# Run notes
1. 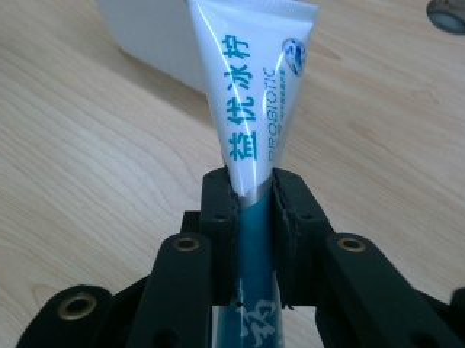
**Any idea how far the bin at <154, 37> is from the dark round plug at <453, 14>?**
approximately 0.278 m

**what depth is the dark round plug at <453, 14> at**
approximately 0.299 m

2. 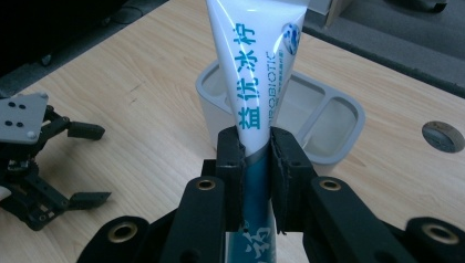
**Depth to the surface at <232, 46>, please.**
approximately 0.086 m

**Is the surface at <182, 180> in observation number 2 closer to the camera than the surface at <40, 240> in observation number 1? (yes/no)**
no

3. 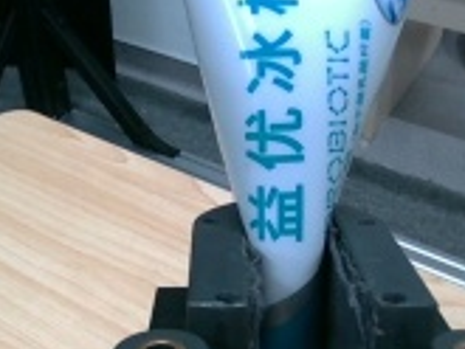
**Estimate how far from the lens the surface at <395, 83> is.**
approximately 1.547 m

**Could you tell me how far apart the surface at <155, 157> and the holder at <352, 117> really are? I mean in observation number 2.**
approximately 0.238 m

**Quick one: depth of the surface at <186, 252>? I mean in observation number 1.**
approximately 0.067 m

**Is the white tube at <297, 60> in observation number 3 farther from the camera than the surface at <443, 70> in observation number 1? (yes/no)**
no

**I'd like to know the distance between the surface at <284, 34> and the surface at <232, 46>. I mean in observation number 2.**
approximately 0.019 m

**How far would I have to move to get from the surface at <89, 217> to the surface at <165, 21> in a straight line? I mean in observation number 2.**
approximately 0.386 m

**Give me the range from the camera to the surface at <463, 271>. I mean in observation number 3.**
approximately 1.130 m

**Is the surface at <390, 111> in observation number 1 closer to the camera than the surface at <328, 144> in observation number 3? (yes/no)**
no

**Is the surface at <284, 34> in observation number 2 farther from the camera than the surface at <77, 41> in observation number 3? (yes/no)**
no

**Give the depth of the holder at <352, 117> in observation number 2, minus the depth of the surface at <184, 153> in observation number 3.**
-1.245 m

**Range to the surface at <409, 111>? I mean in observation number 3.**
approximately 1.563 m

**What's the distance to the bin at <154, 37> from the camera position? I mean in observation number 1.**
approximately 0.220 m

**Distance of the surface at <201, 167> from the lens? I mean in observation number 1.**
approximately 0.234 m

